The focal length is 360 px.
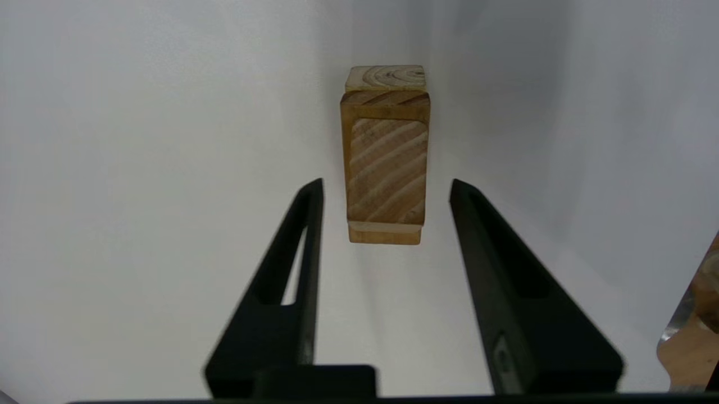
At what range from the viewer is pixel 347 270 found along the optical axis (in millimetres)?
226

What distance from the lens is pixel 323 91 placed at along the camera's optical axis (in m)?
0.161

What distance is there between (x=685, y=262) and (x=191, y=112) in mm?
278

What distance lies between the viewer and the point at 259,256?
224 mm

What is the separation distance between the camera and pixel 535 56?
14.7 cm

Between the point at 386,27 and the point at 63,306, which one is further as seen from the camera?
the point at 63,306

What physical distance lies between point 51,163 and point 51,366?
241 millimetres

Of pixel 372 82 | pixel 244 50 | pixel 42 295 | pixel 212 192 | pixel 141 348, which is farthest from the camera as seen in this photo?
pixel 141 348

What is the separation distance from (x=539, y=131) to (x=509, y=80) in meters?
0.030

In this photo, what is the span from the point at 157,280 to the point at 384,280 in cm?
15.4

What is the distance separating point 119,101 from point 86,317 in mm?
198

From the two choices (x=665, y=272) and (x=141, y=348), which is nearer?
(x=665, y=272)

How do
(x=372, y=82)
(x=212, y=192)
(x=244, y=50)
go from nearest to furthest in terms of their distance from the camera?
(x=372, y=82) → (x=244, y=50) → (x=212, y=192)

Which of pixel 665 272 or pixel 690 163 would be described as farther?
pixel 665 272

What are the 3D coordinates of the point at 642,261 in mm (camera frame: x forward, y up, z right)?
(206, -31, 160)

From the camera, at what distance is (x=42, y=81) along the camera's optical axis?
0.545 ft

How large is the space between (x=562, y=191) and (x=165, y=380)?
35.6cm

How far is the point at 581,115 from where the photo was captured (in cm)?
16.0

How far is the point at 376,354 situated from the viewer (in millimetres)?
278

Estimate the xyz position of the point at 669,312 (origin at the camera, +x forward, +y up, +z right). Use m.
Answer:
(0.230, -0.068, 0.195)

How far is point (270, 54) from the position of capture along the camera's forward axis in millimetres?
153

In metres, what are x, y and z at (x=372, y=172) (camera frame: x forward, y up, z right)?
(0.133, 0.013, 0.003)

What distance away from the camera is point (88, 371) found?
32.6 centimetres
